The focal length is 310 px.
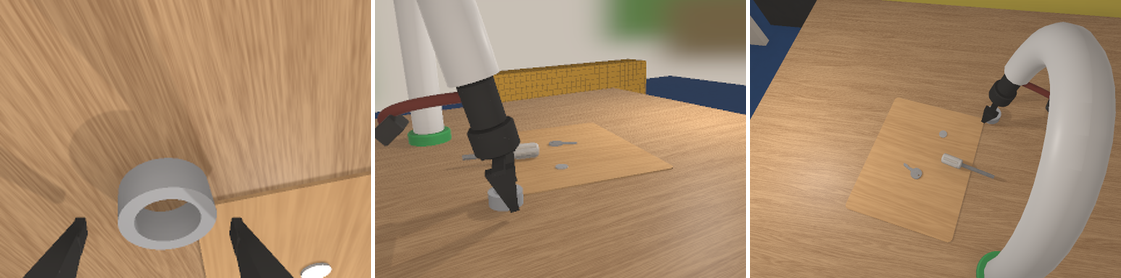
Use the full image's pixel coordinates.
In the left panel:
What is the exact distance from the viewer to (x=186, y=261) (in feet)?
0.670

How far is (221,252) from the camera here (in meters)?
0.199

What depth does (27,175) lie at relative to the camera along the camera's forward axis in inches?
5.43

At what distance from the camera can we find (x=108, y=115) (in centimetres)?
12.6

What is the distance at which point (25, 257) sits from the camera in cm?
17.6

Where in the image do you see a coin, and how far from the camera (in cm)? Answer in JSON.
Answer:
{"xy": [315, 271], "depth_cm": 22.9}

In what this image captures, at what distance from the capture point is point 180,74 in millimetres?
120

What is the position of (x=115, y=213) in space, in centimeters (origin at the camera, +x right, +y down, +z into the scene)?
(-3.9, 4.1, 16.4)

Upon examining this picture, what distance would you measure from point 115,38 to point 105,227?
108 mm

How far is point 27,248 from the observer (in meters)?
0.171

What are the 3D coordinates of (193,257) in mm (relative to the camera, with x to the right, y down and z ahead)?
(4, 79, 203)

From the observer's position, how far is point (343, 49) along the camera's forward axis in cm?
12.6
